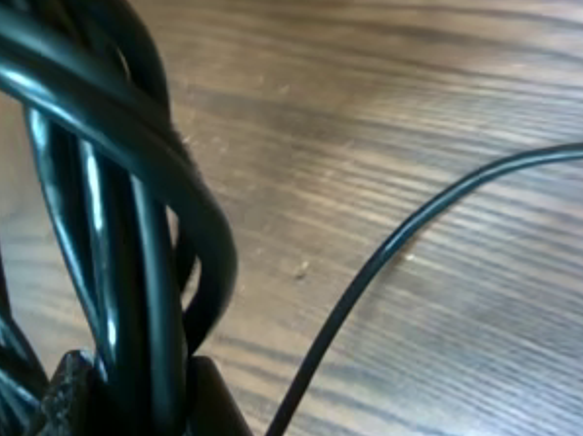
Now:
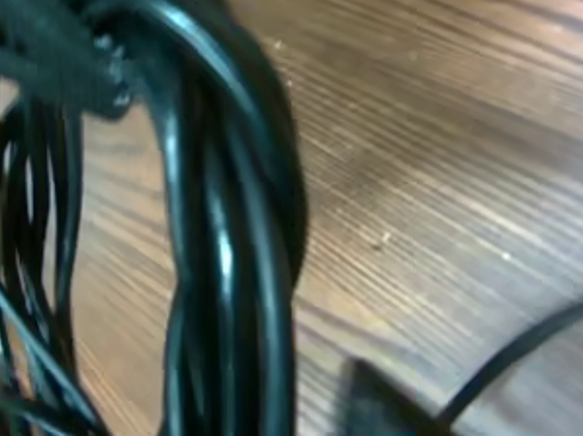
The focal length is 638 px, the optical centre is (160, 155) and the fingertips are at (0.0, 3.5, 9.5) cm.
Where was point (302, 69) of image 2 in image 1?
[194, 124]
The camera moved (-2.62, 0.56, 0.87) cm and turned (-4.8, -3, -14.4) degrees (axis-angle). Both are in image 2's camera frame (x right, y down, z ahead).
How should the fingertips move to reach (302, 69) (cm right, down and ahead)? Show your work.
Match in image 1: (194, 124)
Lens distortion: small
Without the rotation = (194, 124) rotated by (4.8, 3, 14.4) degrees = (241, 84)
Disparity in x = 241 - 302 = -61 px
Pixels from centre = 241 - 160 = 81 px
Depth = (focal length × move right - pixels from centre × move ahead) / disparity = (638 × (-2.62) - 81 × 0.87) / (-61) = (-1671.56 - 70.47) / (-61) = -1742.03 / (-61) = 28.6 cm
Right of the camera = (x - centre x) × depth / focal length = (302 - 160) × 28.6 / 638 = 6.4 cm
Down from the camera = (y - centre y) × depth / focal length = (69 - 155) × 28.6 / 638 = -3.9 cm
Offset = (right, down, depth) - fingertips = (6.4, -3.9, 28.6) - (0.0, 3.5, 9.5) = (6.4, -7.4, 19.1) cm
If I closed now, would that point be between the fingertips? no
